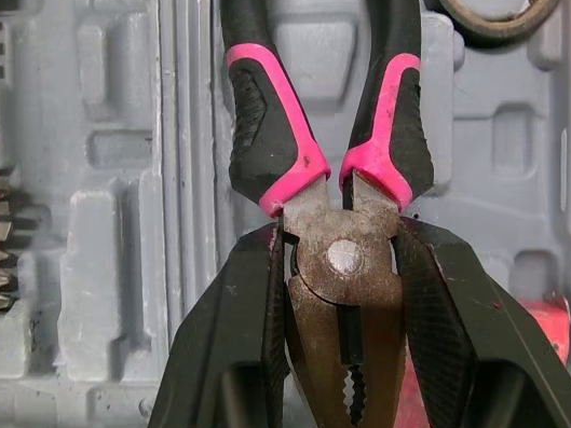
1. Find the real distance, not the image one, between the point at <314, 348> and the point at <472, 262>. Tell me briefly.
Around 4 centimetres, point to point.
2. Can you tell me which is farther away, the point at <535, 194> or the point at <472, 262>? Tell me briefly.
The point at <535, 194> is the more distant one.
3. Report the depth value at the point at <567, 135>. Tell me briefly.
Depth: 13 centimetres.
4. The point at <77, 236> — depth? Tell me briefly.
The point at <77, 236> sits about 14 centimetres away.
